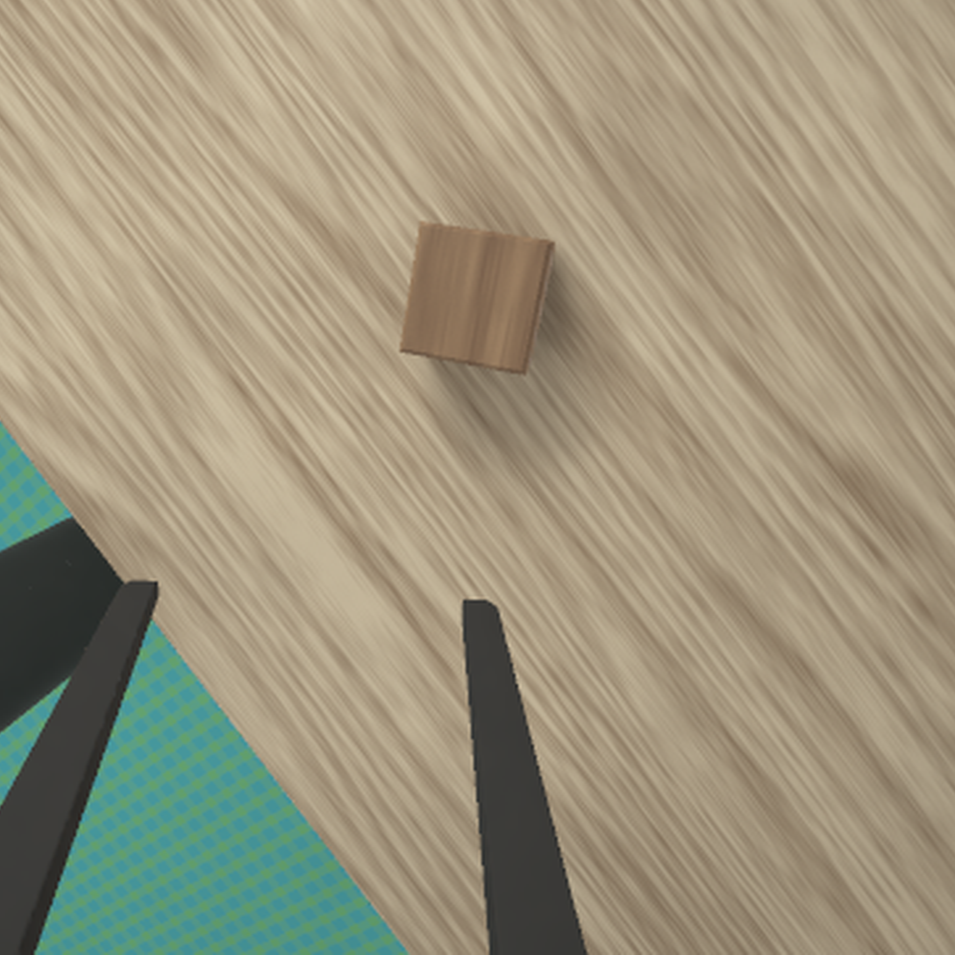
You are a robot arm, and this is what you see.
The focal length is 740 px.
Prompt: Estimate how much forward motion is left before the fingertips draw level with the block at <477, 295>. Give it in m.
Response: ~0.093 m.

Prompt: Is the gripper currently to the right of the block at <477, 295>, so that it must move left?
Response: No.

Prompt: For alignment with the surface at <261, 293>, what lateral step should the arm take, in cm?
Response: 3.2 cm left.

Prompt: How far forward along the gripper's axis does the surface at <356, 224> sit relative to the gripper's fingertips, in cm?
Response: ~14.5 cm.

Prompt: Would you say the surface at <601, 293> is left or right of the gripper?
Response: Right.

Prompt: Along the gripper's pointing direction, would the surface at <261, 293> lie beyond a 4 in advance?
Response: Yes.

